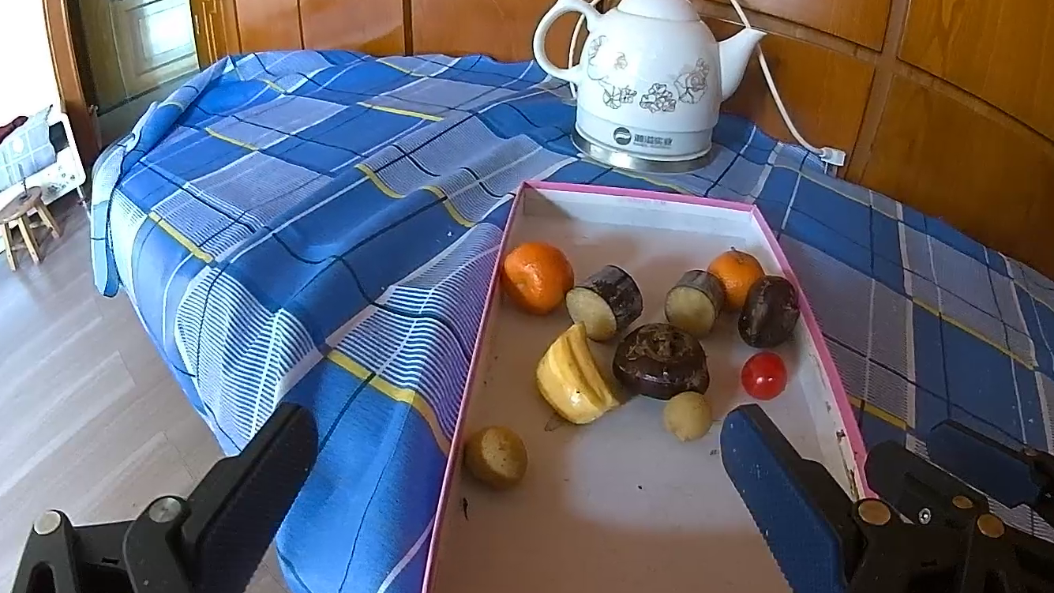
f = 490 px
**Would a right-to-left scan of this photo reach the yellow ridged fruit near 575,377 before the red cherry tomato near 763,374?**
no

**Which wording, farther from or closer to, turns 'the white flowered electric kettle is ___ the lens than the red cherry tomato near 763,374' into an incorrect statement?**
closer to

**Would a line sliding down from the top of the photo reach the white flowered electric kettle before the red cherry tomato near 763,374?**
yes

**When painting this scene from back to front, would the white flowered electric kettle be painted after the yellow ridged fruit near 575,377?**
no

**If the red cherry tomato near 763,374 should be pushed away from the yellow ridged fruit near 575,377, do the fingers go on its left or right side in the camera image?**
left

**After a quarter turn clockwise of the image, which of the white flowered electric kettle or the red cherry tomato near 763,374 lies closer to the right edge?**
the white flowered electric kettle

